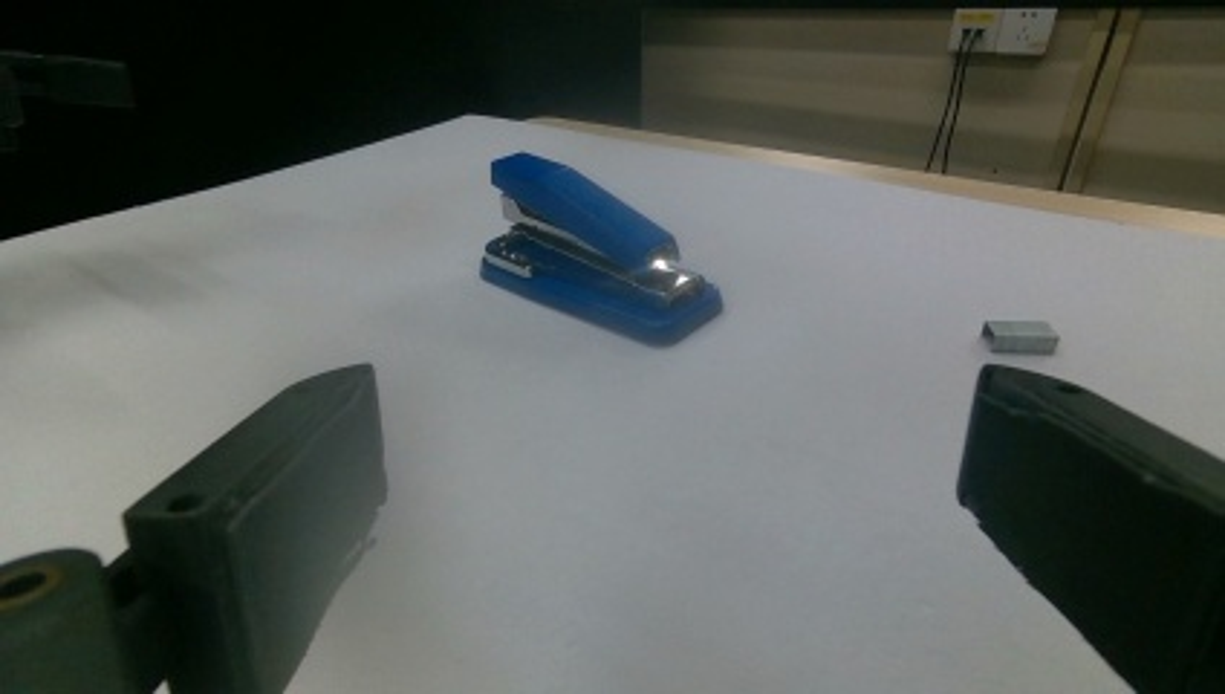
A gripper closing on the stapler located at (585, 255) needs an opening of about 5.7 cm.
